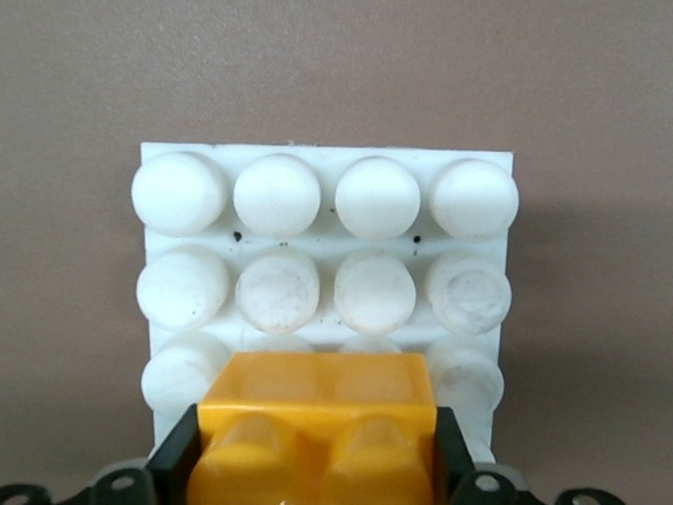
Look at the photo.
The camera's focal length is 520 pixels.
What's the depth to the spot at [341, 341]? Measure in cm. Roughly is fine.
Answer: 18 cm
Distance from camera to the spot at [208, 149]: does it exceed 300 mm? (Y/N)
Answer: N
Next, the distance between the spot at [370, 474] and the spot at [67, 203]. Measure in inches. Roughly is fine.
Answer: 5 in
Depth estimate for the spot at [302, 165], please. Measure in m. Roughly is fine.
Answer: 0.16 m
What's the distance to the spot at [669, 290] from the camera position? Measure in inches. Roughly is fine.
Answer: 8 in
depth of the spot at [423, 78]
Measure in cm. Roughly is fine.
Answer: 18 cm
